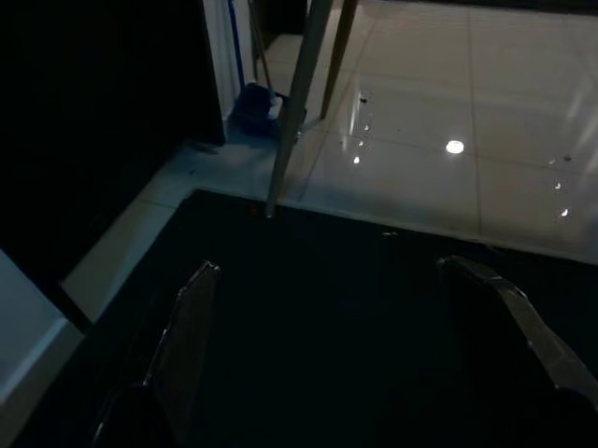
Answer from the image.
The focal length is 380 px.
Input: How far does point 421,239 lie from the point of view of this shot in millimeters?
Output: 1102
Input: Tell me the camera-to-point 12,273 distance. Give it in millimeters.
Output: 711
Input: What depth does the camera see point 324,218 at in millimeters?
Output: 1156
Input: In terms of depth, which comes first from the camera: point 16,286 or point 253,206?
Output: point 16,286
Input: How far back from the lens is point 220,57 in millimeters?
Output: 1249
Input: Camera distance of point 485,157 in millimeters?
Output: 1377
